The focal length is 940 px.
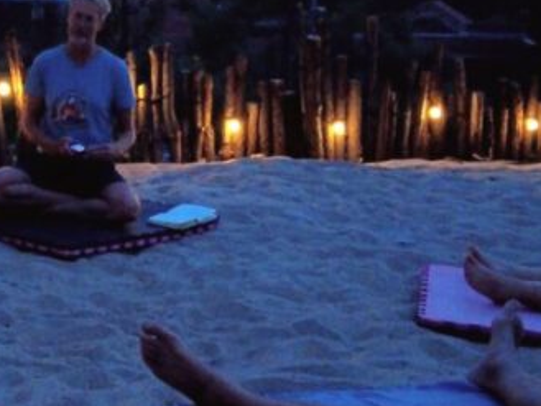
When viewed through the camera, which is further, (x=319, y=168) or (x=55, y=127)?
(x=319, y=168)

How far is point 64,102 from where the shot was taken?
5.16 meters

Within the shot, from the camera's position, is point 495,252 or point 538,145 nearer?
point 495,252

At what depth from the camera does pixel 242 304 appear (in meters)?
4.08

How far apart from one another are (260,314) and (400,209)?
8.16 feet

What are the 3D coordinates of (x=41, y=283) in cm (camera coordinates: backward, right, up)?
(-412, -101, -36)

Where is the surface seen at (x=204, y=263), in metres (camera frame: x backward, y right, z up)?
(-4.66, -0.33, -0.30)

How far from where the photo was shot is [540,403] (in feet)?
8.98

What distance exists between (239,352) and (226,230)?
5.91 ft

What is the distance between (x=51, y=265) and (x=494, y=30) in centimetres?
1564

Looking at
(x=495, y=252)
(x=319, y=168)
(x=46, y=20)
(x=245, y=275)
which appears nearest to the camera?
(x=245, y=275)

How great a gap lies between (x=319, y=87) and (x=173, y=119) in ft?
4.25

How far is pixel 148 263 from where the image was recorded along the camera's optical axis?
4575mm

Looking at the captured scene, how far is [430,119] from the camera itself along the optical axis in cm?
861

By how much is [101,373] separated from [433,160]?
229 inches

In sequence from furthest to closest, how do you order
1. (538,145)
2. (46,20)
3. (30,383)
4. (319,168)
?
(46,20) → (538,145) → (319,168) → (30,383)

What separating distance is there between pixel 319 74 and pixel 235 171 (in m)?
1.49

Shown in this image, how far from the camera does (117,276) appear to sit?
171 inches

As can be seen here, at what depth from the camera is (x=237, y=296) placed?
165 inches

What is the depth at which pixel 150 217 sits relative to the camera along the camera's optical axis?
520 cm

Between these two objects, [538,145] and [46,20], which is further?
[46,20]

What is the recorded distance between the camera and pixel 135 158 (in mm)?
7415

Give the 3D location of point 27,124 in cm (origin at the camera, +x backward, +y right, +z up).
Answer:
(-516, -136, 44)
